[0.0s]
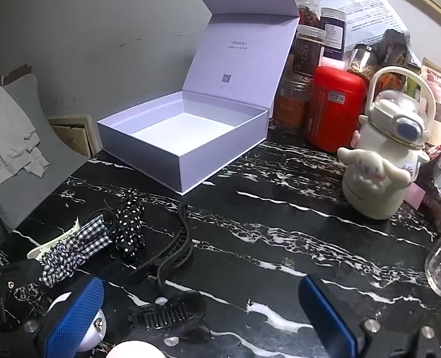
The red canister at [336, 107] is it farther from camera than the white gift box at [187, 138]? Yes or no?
No

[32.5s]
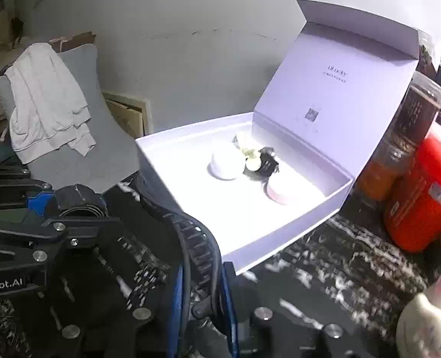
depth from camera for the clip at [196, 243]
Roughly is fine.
I'd say 12 cm.

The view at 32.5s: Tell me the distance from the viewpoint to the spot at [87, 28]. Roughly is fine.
I'd say 86 cm.

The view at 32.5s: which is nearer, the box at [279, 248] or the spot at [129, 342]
The spot at [129, 342], I think.

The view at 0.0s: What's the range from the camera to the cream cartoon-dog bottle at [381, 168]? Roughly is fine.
About 22 cm.

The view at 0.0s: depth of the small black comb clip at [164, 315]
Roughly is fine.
That's 15 cm.

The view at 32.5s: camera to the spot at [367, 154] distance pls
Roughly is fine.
Looks like 28 cm.

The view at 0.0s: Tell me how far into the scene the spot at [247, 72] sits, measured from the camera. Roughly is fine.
That's 44 cm.

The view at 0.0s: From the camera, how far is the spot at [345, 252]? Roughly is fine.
I'd say 23 cm.

